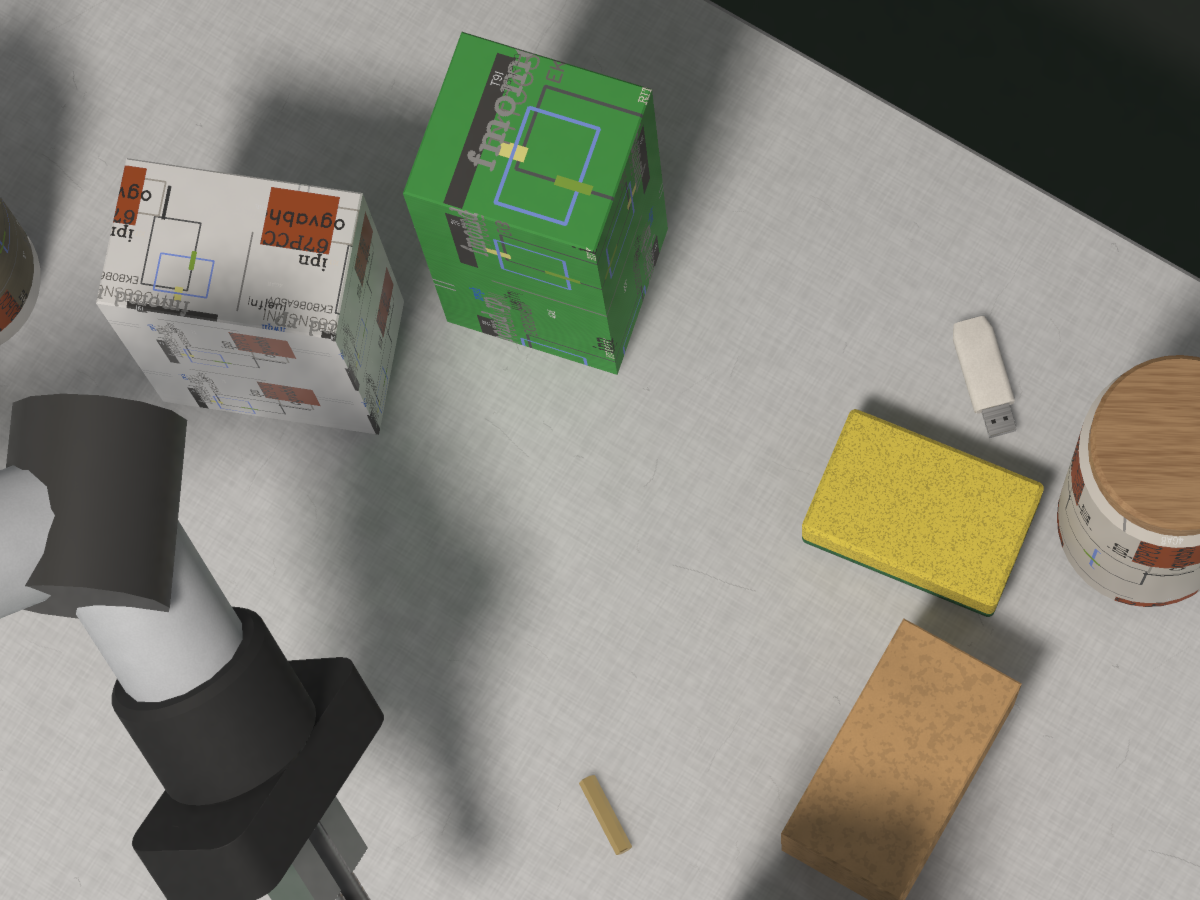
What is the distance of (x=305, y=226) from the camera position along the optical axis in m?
1.425

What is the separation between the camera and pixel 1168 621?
60.27 inches

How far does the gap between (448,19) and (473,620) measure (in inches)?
10.67

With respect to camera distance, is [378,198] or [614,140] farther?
[378,198]

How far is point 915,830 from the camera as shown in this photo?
145.9 centimetres

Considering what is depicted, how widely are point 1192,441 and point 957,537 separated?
14.7 centimetres

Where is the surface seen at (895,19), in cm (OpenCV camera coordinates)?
(16.9, -24.6, 207.4)

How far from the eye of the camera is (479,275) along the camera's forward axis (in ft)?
4.855

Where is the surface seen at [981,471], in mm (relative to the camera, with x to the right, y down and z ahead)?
(160, 9, 1522)

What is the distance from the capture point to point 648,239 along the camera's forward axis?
60.18 inches

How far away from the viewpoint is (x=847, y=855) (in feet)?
4.785

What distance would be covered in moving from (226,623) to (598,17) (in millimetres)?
422

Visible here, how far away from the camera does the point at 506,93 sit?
1403 mm

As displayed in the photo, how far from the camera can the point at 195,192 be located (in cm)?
143.0

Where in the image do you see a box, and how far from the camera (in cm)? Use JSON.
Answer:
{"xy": [252, 295], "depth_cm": 141.9}

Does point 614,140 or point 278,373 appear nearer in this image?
point 614,140

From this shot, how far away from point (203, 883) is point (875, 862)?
0.969 ft

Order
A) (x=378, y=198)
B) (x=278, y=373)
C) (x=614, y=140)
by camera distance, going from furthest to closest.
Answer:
1. (x=378, y=198)
2. (x=278, y=373)
3. (x=614, y=140)
